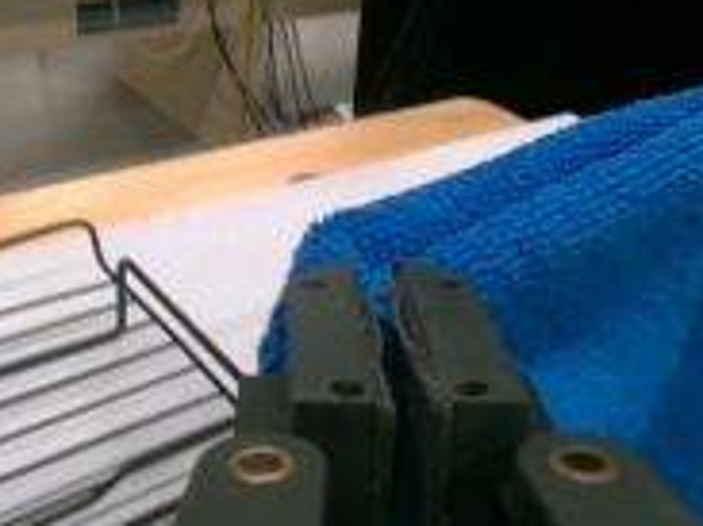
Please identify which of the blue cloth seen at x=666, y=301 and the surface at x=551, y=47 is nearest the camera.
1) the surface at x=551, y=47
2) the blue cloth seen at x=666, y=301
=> 2) the blue cloth seen at x=666, y=301
